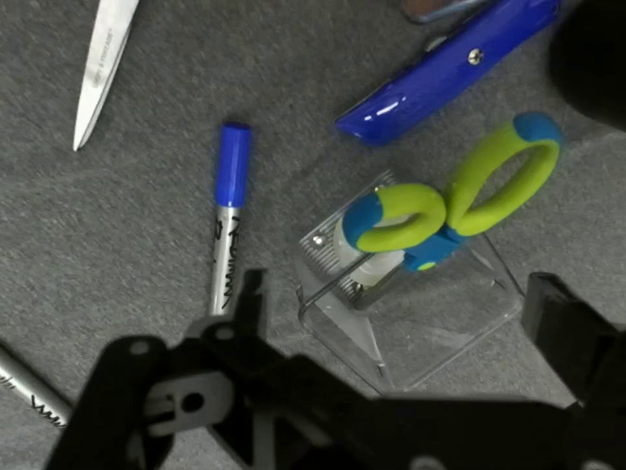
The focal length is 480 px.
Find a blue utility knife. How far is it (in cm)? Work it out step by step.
Position in the image: (449, 72)
Opposite edges: (436, 47), (468, 88)
Size in pixels = √((468 - 436)² + (88 - 47)²) = 52 px
Physical size ≈ 3.0 cm
Distance from the camera = focal length · physical size / size in pixels = 480 · 3.0 / 52 = 27.7 cm
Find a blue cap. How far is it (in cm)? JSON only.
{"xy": [232, 166], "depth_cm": 26.0}
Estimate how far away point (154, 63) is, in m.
0.240
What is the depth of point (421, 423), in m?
0.083
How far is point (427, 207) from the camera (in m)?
0.191
